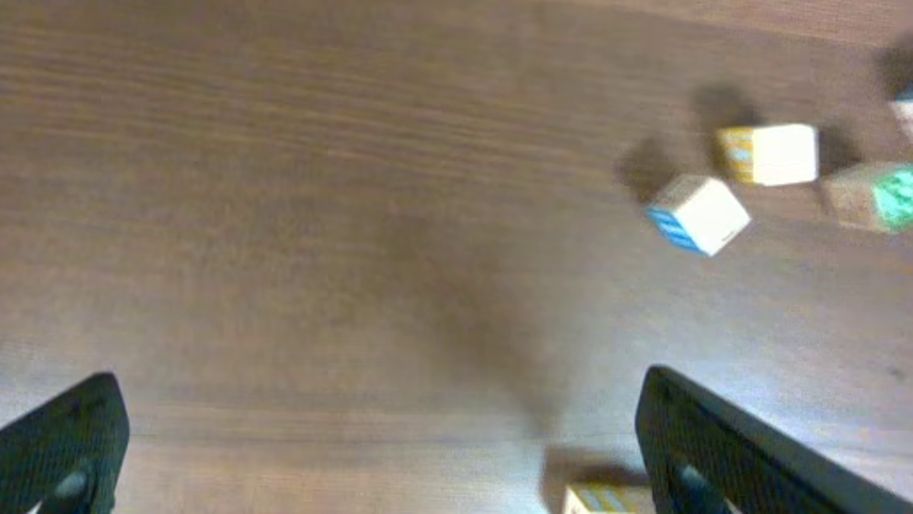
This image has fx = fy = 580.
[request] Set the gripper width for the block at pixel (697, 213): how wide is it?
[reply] 4.3 centimetres
